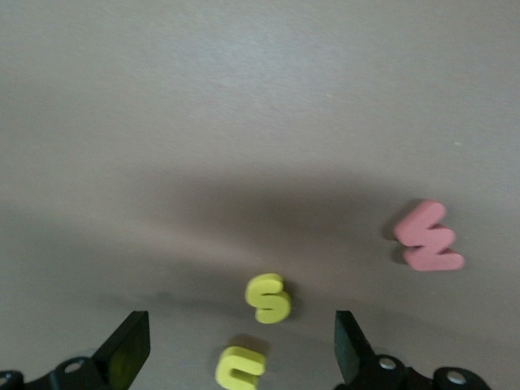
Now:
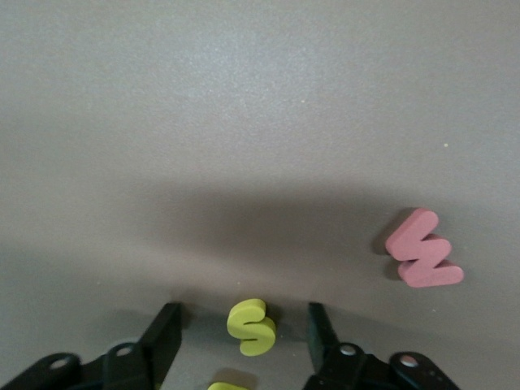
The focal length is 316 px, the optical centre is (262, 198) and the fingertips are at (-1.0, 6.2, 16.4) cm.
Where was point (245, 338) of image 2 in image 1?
[262, 307]
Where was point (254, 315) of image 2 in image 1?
[272, 288]
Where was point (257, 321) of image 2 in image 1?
[274, 293]
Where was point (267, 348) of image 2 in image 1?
[282, 318]
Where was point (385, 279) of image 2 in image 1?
[392, 263]
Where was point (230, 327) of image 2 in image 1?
[248, 296]
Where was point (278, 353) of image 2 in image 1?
[290, 324]
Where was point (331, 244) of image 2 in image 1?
[345, 228]
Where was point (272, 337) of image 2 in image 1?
[287, 308]
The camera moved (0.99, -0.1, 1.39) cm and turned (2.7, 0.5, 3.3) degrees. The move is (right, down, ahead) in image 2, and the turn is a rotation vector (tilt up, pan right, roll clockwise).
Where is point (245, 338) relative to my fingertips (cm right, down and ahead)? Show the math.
In image 1: (262, 307)
Lens distortion: small
Corrected for the turn = (262, 307) rotated by (-2.7, -0.5, -3.3) degrees = (266, 324)
Parallax in x = 266 - 245 = 21 px
Pixels from centre = 266 - 262 = 4 px
Depth = (focal length · move right - pixels from centre · move ahead) / parallax = (316 · 0.99 - 4 · 1.39) / 21 = (312.84 - 5.56) / 21 = 307.28 / 21 = 14.6 cm
Right of the camera = (x - centre x) · depth / focal length = (245 - 262) · 14.6 / 316 = -0.8 cm
Down from the camera = (y - centre y) · depth / focal length = (338 - 198) · 14.6 / 316 = 6.5 cm
Offset = (right, down, depth) - fingertips = (-0.8, 6.5, 14.6) - (-1.0, 6.2, 16.4) = (0.2, 0.3, -1.8) cm
If I closed now, would that point be between the fingertips? yes
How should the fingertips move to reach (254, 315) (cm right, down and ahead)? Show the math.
In image 1: (272, 288)
Lens distortion: small
Corrected for the turn = (272, 288) rotated by (-2.7, -0.5, -3.3) degrees = (275, 304)
Parallax in x = 275 - 254 = 21 px
Pixels from centre = 275 - 262 = 13 px
Depth = (focal length · move right - pixels from centre · move ahead) / parallax = (316 · 0.99 - 13 · 1.39) / 21 = (312.84 - 18.07) / 21 = 294.77 / 21 = 14.0 cm
Right of the camera = (x - centre x) · depth / focal length = (254 - 262) · 14.0 / 316 = -0.4 cm
Down from the camera = (y - centre y) · depth / focal length = (315 - 198) · 14.0 / 316 = 5.2 cm
Offset = (right, down, depth) - fingertips = (-0.4, 5.2, 14.0) - (-1.0, 6.2, 16.4) = (0.6, -1.0, -2.4) cm
If I closed now, would that point be between the fingertips? maybe
